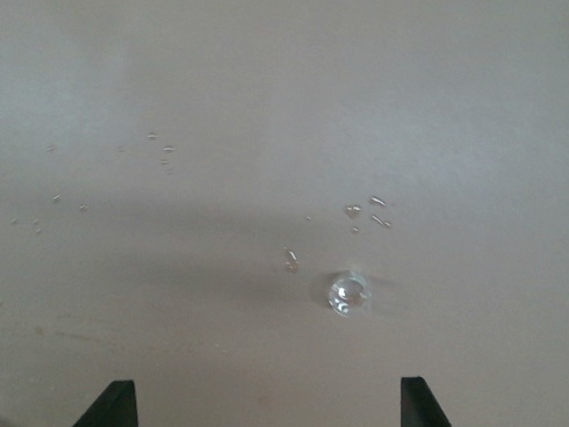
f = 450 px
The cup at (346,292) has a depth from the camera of 61.0 centimeters.
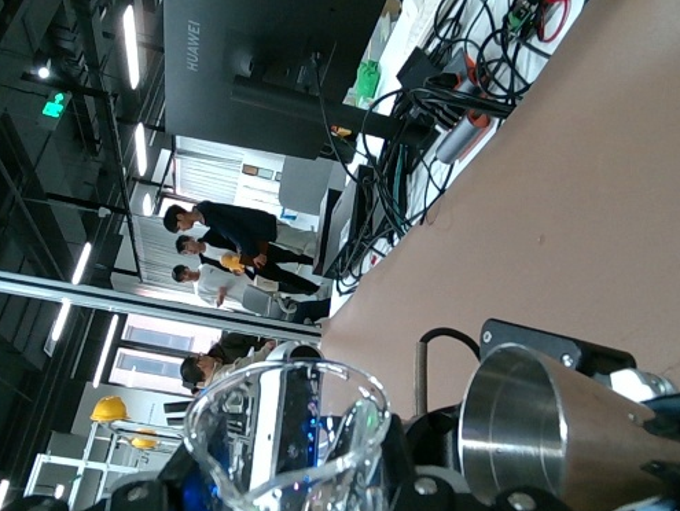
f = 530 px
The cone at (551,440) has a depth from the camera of 15.5 centimeters.
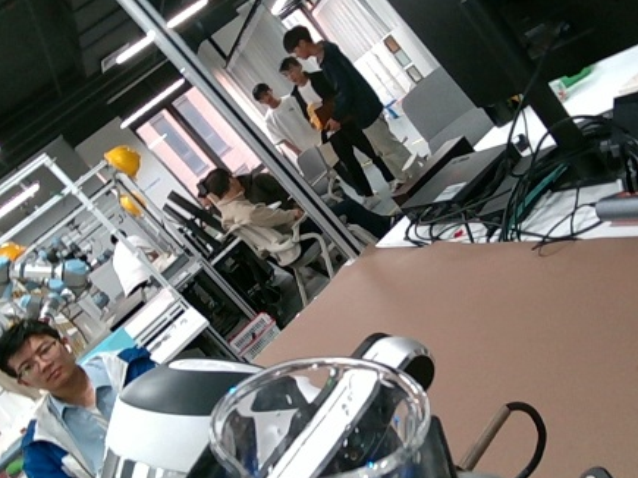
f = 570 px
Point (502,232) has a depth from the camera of 88.1 centimeters.
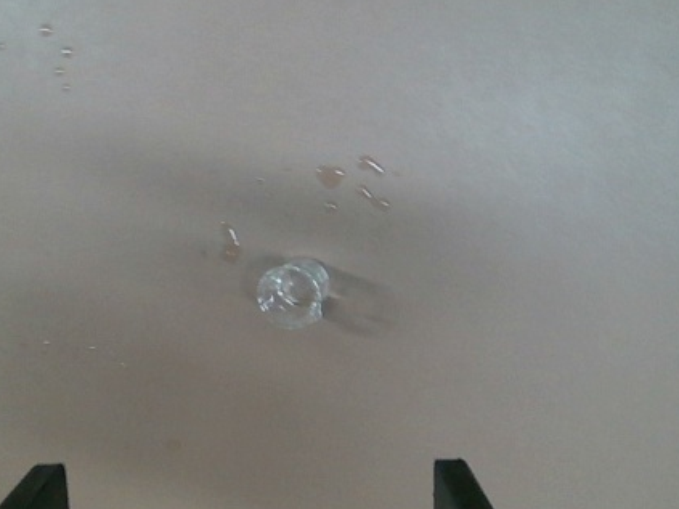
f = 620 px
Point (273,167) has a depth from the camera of 52.9 centimeters.
